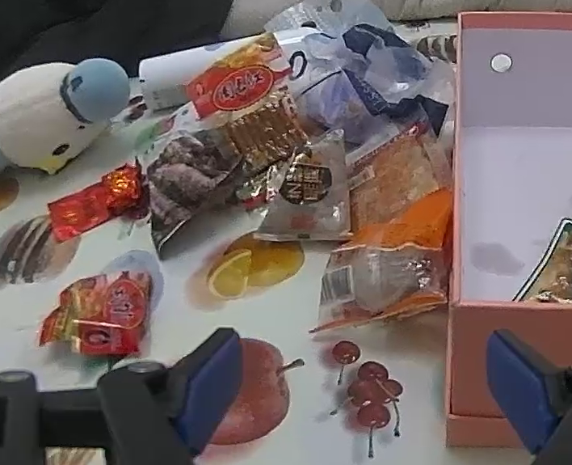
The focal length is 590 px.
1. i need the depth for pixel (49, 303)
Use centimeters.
Around 46.8 centimetres.
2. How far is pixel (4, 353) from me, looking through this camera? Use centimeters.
Maybe 43.0 centimetres.
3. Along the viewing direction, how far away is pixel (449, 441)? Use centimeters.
Close to 31.4 centimetres.
